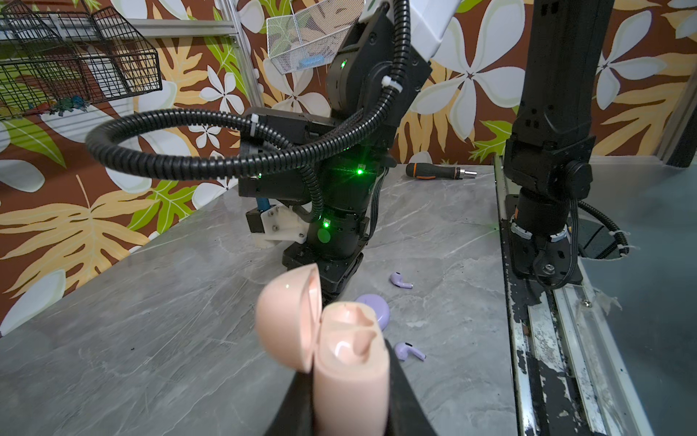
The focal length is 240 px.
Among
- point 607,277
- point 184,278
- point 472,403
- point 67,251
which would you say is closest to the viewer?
point 472,403

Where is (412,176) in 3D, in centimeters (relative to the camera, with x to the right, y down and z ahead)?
(16.2, -8.9, 60.2)

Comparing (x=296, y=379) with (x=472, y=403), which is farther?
(x=472, y=403)

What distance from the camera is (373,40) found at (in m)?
0.169

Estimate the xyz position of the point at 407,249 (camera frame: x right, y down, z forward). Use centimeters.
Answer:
(10.0, 5.3, 40.6)

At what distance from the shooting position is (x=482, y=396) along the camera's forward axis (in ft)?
0.755

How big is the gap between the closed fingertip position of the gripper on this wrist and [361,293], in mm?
260

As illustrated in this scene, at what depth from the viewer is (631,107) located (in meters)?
0.475

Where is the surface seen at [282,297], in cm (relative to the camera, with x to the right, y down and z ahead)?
(-1.8, 2.1, 6.7)

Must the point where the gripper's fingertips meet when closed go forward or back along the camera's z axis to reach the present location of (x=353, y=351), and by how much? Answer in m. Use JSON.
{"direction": "back", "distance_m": 0.029}

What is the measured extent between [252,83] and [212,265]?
617 mm

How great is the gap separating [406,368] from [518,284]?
0.183 m

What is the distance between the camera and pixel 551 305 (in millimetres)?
293

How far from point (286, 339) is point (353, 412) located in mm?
22

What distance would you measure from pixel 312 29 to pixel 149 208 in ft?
1.955

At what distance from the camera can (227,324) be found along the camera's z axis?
1.124 feet

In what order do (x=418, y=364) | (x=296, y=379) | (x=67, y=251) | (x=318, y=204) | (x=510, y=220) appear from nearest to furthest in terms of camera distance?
(x=296, y=379)
(x=318, y=204)
(x=418, y=364)
(x=510, y=220)
(x=67, y=251)

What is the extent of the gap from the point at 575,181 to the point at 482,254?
0.464ft

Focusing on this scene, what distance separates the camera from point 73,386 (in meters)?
0.304

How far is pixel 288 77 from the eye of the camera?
76.6cm

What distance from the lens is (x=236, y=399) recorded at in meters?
0.261

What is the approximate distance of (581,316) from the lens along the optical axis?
0.273 metres

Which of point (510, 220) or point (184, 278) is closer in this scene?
point (510, 220)

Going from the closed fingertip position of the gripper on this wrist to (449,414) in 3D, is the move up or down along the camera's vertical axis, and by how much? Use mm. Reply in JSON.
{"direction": "down", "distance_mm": 119}

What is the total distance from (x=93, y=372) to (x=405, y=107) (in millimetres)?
472

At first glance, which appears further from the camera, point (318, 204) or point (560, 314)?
point (560, 314)

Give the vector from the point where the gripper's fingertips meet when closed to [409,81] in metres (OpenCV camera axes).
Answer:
(0.043, -0.137, 0.075)
